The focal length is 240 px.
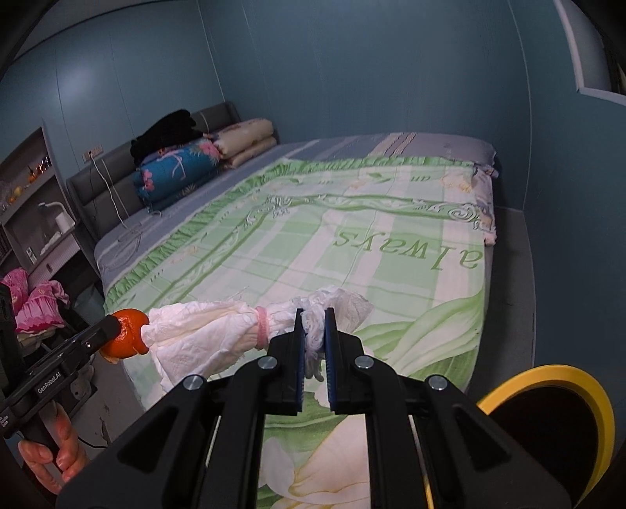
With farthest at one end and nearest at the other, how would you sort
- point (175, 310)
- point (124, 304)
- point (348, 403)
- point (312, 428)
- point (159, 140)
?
1. point (159, 140)
2. point (124, 304)
3. point (312, 428)
4. point (175, 310)
5. point (348, 403)

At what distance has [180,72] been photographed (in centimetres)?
164.0

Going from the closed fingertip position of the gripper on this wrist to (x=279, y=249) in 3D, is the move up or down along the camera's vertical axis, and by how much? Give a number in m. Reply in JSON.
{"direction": "up", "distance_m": 0.049}

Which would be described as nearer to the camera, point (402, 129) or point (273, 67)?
point (402, 129)

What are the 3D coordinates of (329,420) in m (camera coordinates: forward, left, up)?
(0.259, -0.019, -0.216)

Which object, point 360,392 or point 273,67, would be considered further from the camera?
point 273,67

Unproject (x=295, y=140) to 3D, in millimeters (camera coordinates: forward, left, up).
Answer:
(2038, 170, 1041)

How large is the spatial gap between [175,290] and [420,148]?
4.008 feet

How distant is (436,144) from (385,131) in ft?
1.814

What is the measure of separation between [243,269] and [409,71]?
5.085ft

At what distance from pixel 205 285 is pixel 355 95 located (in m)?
1.630

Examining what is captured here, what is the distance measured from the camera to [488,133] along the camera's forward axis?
1.080 meters

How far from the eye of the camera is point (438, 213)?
0.552 meters

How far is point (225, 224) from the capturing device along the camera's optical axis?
863 millimetres

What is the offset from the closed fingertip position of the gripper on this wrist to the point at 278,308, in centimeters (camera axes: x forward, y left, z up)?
(1.3, 2.3, 0.3)

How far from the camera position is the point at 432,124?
1.289m

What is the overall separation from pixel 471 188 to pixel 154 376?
0.941 meters

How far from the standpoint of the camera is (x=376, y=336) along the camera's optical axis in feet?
1.147

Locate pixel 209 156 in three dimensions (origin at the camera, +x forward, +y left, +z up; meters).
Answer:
(1.522, 0.761, 0.703)

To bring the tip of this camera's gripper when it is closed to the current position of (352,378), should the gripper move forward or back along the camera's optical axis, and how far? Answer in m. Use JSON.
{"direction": "back", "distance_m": 0.052}

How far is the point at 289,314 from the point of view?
0.449ft

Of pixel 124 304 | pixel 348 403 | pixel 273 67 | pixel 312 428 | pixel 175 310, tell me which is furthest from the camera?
pixel 273 67

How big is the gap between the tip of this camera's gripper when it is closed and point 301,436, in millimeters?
232

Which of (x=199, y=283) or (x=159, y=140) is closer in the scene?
(x=199, y=283)

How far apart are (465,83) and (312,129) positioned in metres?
1.302

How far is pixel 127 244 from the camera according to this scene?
1.096m

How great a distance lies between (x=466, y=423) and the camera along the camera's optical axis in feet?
0.158
